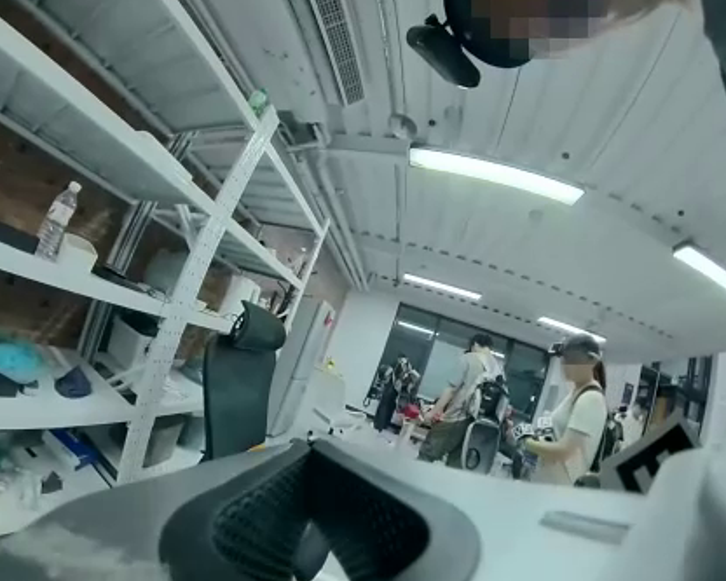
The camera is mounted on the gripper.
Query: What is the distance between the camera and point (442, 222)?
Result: Roughly 3.03 m
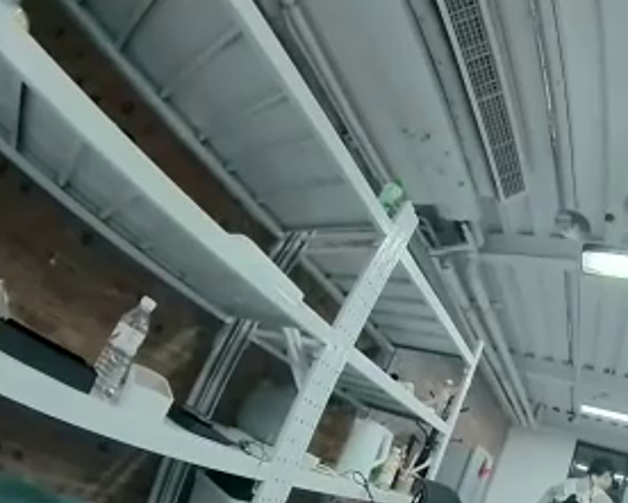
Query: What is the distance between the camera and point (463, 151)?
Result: Roughly 1.66 m
